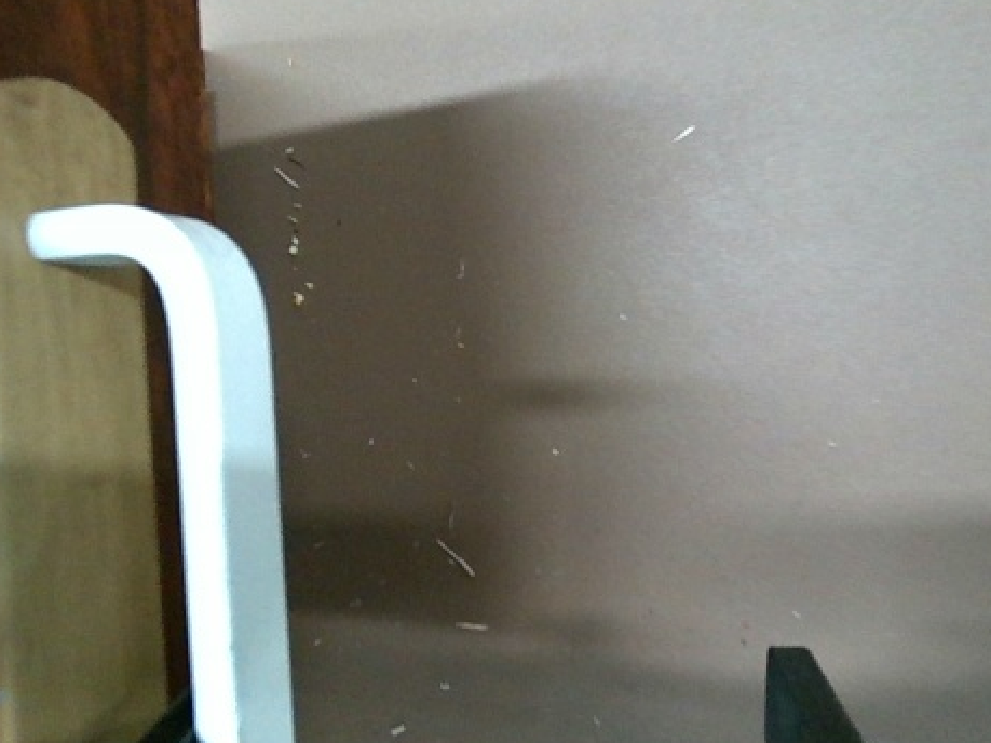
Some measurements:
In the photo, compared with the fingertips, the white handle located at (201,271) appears higher.
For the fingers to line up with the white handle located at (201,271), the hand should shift 4.2 centimetres to the left.
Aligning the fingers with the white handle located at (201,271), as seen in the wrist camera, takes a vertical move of 7.9 centimetres up.
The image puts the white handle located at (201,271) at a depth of 11.7 centimetres.
